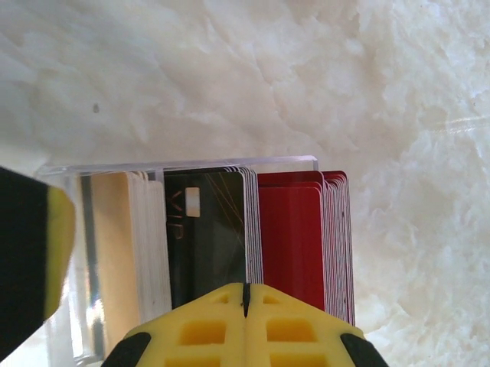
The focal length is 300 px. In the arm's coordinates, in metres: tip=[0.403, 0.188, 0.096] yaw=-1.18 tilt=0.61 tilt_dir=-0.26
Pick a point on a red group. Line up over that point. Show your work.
Red group: pixel (295, 237)
Going straight down, the gripper lands at: (226, 283)
Gap right in the image ≈ 0.026 m
Gap up in the image ≈ 0.016 m
Image right, in the arm's axes = (cos(yaw), sin(yaw)) = (cos(-1.18), sin(-1.18)) = (0.381, -0.925)
Image up, in the arm's axes = (-sin(yaw), cos(yaw)) = (0.925, 0.381)
Move = gap right × image right + gap up × image up = 0.026 × (0.381, -0.925) + 0.016 × (0.925, 0.381) = (0.025, -0.018) m
New position = tip + move = (0.403, 0.188) + (0.025, -0.018) = (0.428, 0.170) m
Length of the move = √(0.025² + (-0.018)²) = 0.031 m
Already lined up (within 0.02 m)? 0.031 ≥ 0.02, so no
